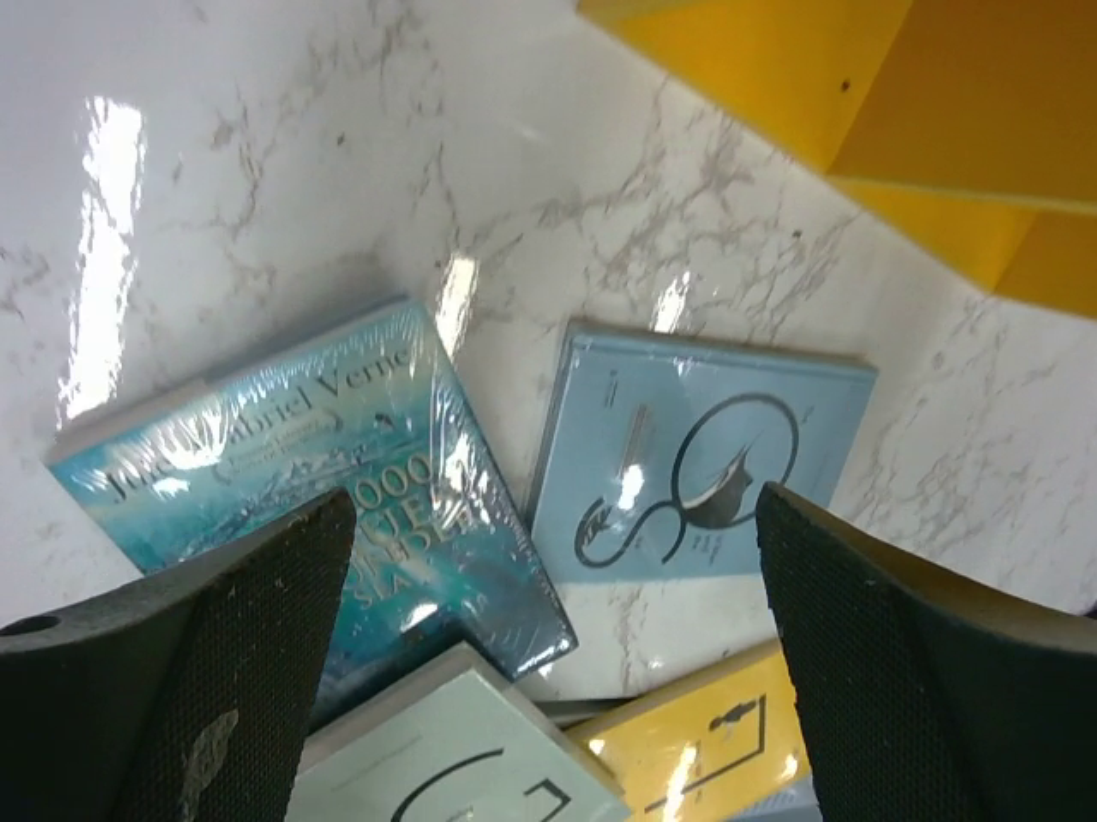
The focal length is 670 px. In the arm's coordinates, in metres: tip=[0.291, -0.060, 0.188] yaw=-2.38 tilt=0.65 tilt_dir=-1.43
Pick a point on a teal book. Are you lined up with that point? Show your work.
Teal book: at (360, 410)
Spot straight below the gripper: (412, 345)
Gap right in the image ≈ -0.023 m
Gap up in the image ≈ -0.025 m
Image right, in the arm's axes = (cos(yaw), sin(yaw)) = (cos(-2.38), sin(-2.38)) = (-0.724, -0.690)
Image up, in the arm's axes = (-sin(yaw), cos(yaw)) = (0.690, -0.724)
Move = gap right × image right + gap up × image up = -0.023 × (-0.724, -0.690) + (-0.025) × (0.690, -0.724) = (-0.001, 0.034) m
Target = tip + move = (0.291, -0.060) + (-0.001, 0.034) = (0.290, -0.026) m
Distance to move = √((-0.001)² + 0.034²) = 0.034 m
Lined up (within 0.02 m)? 0.034 ≥ 0.02, so no
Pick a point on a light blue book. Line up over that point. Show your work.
Light blue book: at (669, 432)
Spot straight below the gripper: (412, 345)
Gap right in the image ≈ 0.142 m
Gap up in the image ≈ -0.072 m
Image right, in the arm's axes = (cos(yaw), sin(yaw)) = (cos(-2.38), sin(-2.38)) = (-0.724, -0.690)
Image up, in the arm's axes = (-sin(yaw), cos(yaw)) = (0.690, -0.724)
Move = gap right × image right + gap up × image up = 0.142 × (-0.724, -0.690) + (-0.072) × (0.690, -0.724) = (-0.152, -0.046) m
Target = tip + move = (0.291, -0.060) + (-0.152, -0.046) = (0.139, -0.106) m
Distance to move = √((-0.152)² + (-0.046)²) = 0.159 m
Already lined up (within 0.02 m)? 0.159 ≥ 0.02, so no
